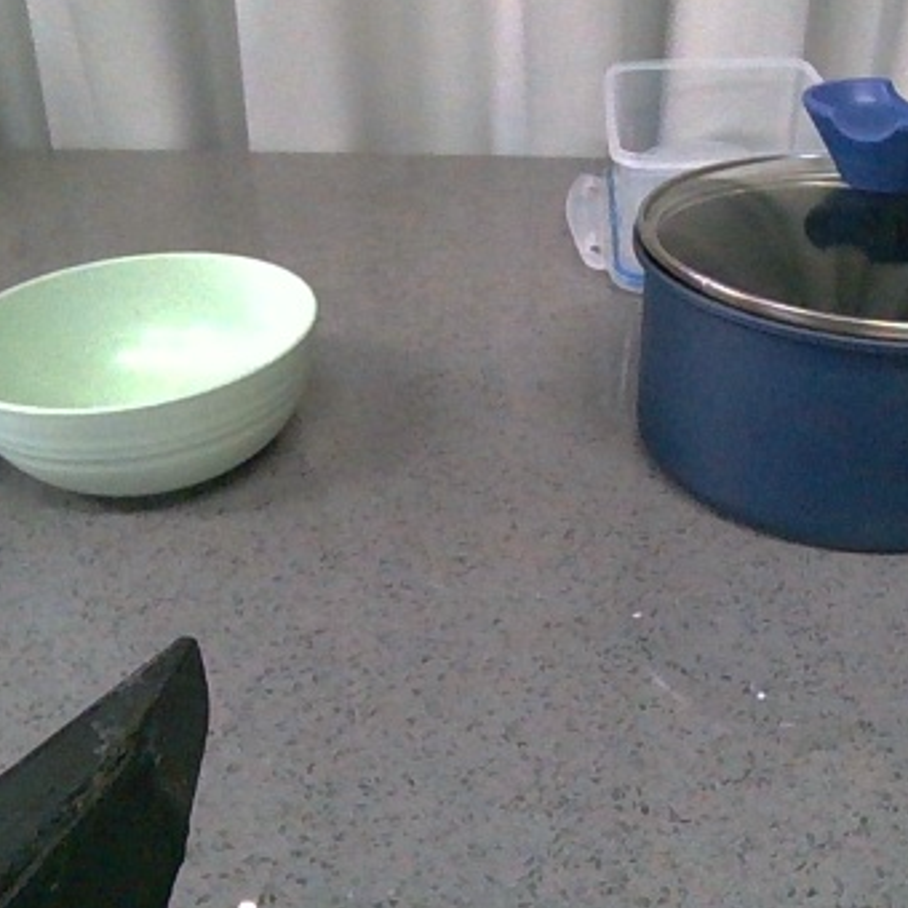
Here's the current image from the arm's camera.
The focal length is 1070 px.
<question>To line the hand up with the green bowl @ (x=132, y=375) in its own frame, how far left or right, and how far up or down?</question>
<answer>Left: 0.180 m, then down: 0.138 m.</answer>
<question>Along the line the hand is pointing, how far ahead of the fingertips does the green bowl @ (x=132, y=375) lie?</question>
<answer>Approx. 0.328 m.</answer>
